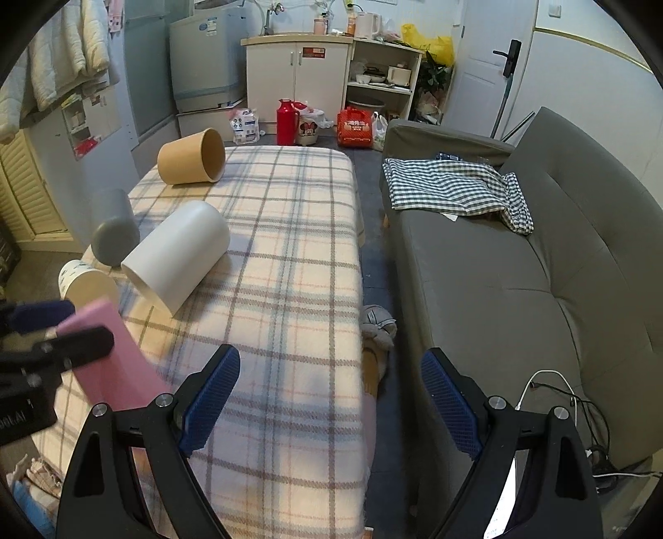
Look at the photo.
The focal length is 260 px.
The distance from the camera to the point at (287, 451) is 15.6 cm.
In the depth comparison of the checked cloth seen at (456, 187) and the grey sofa seen at (518, 265), the closer one is the grey sofa.
The vector from the point at (219, 300) to the grey sofa seen at (518, 265) has a length of 74.1 cm.
Measured from the camera, the point at (198, 435) is 6.5 cm away.
The point at (267, 467) sits 14.6 cm from the camera.
In terms of distance to the camera, between the point at (138, 345) and the point at (185, 182) the larger belongs to the point at (185, 182).
